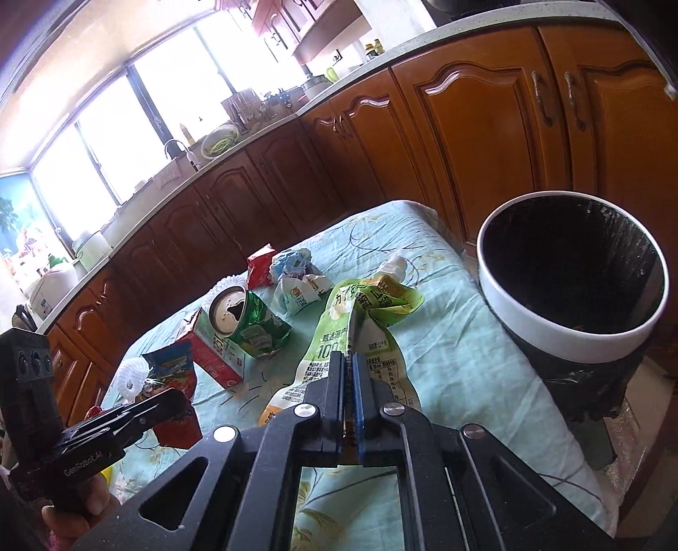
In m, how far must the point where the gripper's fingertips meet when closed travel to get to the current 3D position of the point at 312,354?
0.023

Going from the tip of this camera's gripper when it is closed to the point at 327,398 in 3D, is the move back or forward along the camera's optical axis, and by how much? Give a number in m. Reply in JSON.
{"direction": "back", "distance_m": 0.038}

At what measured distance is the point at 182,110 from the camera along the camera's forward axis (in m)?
1.381

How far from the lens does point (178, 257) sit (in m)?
1.286

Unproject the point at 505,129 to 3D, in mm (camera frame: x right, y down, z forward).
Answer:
(345, -346, 400)

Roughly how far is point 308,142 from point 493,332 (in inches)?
58.86

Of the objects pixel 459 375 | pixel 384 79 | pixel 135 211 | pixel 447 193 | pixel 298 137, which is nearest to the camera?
pixel 459 375

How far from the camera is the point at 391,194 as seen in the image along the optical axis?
1.042 meters

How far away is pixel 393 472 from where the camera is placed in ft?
0.443

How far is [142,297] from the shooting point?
1254 mm

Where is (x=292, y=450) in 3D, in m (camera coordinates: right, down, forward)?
(-0.015, 0.045, 0.062)

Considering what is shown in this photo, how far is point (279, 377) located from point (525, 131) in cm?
60.7

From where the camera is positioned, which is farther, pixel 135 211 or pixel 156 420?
pixel 135 211

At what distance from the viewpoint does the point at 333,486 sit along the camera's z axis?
13.1cm

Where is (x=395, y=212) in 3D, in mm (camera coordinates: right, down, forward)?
(76, -117, 372)

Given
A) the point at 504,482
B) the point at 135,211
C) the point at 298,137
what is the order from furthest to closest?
1. the point at 135,211
2. the point at 298,137
3. the point at 504,482

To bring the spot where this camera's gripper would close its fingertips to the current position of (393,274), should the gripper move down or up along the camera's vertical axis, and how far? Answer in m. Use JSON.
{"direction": "up", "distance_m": 0.048}

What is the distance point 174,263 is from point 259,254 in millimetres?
1250

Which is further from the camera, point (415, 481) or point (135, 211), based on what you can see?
point (135, 211)

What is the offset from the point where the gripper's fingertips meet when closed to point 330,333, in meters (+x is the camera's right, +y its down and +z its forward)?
(-0.009, -0.012, 0.017)

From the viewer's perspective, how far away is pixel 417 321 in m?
0.219

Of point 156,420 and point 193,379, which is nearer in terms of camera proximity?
point 156,420

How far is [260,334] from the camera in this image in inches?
9.89

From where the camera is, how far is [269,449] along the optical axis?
61 mm

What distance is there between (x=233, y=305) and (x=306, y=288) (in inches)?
3.37

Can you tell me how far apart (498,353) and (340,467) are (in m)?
0.133

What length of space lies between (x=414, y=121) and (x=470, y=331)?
2.265ft
